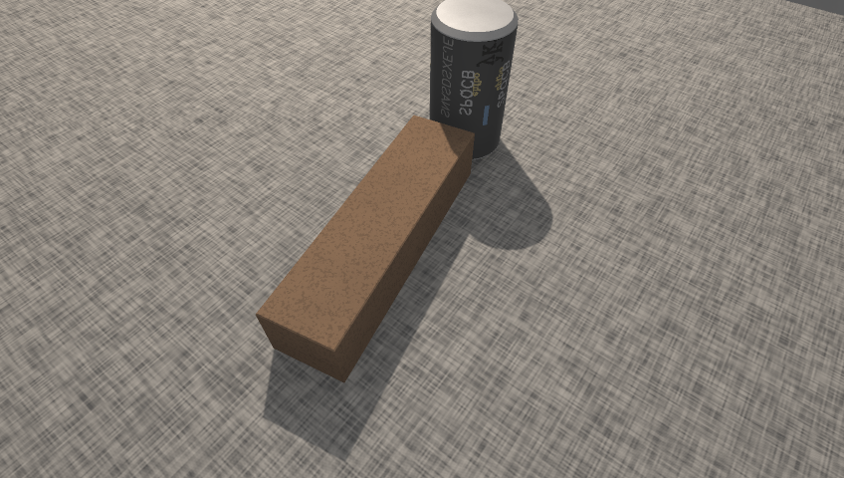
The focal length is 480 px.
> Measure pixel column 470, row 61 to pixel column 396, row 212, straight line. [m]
0.127
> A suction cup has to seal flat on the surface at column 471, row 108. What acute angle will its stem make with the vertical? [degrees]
90
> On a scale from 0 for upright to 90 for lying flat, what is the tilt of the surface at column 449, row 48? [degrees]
0
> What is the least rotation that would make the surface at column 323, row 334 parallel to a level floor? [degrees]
0
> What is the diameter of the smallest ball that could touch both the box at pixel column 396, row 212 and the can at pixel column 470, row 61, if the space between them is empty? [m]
0.008
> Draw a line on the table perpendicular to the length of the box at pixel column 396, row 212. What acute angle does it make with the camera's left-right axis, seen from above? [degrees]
26
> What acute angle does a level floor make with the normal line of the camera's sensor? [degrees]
51
